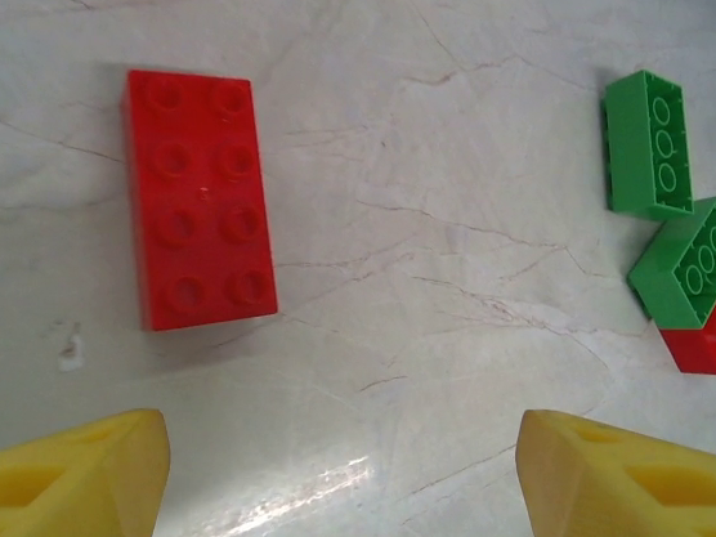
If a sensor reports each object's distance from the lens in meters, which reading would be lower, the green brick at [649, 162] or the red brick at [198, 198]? the red brick
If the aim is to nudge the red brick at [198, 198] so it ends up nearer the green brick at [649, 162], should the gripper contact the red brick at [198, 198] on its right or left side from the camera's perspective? left
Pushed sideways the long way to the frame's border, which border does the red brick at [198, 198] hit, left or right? right
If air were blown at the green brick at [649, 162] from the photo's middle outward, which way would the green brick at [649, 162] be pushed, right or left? right
